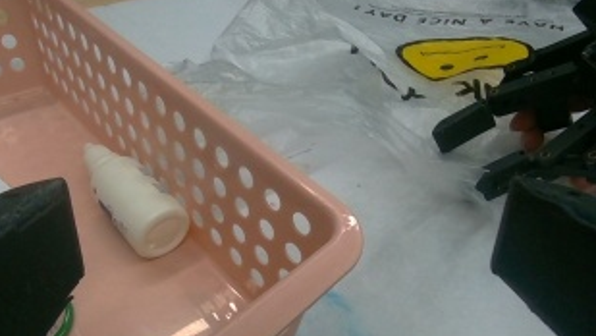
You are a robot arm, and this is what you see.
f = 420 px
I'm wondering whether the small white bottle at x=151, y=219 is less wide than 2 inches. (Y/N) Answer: Y.
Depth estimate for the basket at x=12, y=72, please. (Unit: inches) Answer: 11.3 inches.
